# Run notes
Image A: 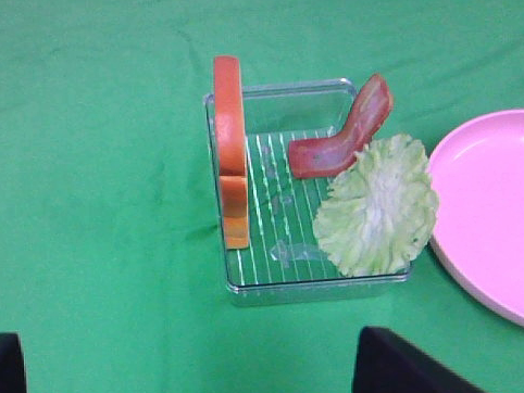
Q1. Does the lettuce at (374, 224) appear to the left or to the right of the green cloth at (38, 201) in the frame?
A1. right

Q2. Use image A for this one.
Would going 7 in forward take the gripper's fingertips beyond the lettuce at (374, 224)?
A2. no

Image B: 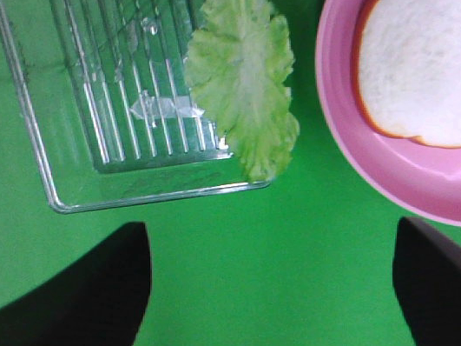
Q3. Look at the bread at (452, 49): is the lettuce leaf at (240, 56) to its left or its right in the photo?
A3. left

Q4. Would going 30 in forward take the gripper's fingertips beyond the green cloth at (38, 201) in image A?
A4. yes

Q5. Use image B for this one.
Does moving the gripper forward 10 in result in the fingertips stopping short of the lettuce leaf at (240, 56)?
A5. no

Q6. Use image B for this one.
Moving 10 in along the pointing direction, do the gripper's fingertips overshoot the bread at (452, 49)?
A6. yes

